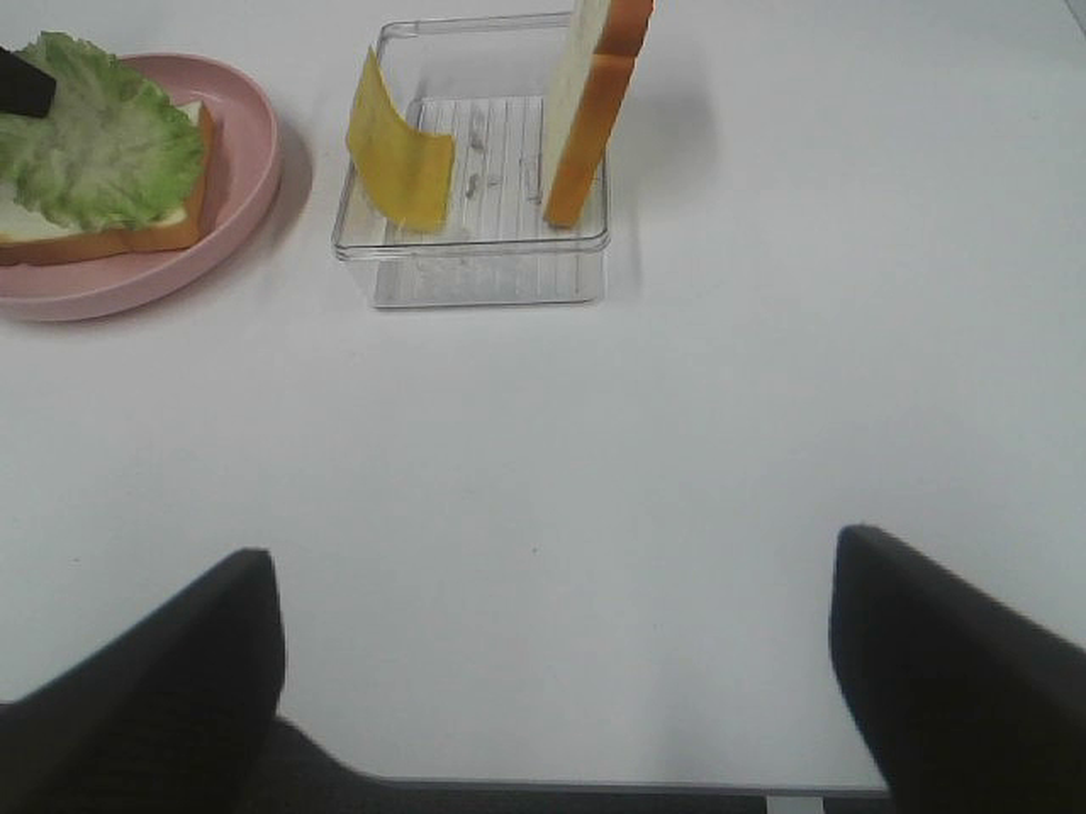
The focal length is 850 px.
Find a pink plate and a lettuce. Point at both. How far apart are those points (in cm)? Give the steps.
Pink plate: pixel (85, 289), depth ≈ 46.2 cm
Lettuce: pixel (114, 156), depth ≈ 47.5 cm
Difference in the image plane ≈ 7.5 cm
Depth difference = 47.5 − 46.2 = 1.3 cm
Distance = √(difference in the image plane² + depth difference²) = √(7.5² + 1.3²) = 7.6 cm
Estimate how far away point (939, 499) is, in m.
0.360
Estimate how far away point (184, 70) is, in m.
0.543
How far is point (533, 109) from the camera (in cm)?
53.2
